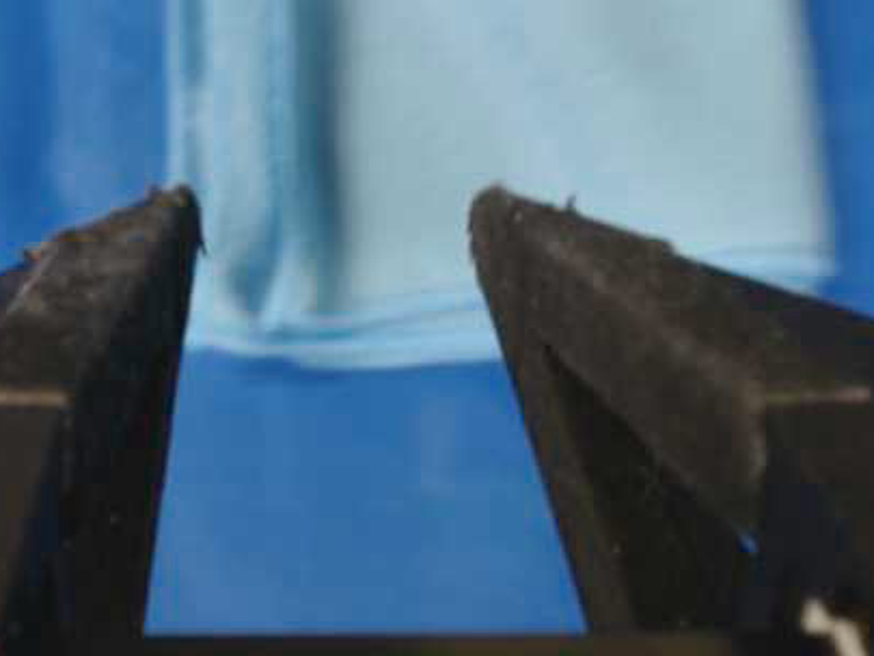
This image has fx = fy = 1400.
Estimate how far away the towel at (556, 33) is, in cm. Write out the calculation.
Physical size ≈ 15.1 cm
Opposite edges: (168, 69), (802, 11)
Size in pixels = sqrt((802 - 168)^2 + (69 - 11)^2) = 637 px
Depth = focal length * physical size / size in pixels = 1400 * 15.1 / 637 = 33.2 cm
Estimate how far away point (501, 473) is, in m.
0.316
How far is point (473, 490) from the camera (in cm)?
31.5
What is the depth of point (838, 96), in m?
0.331
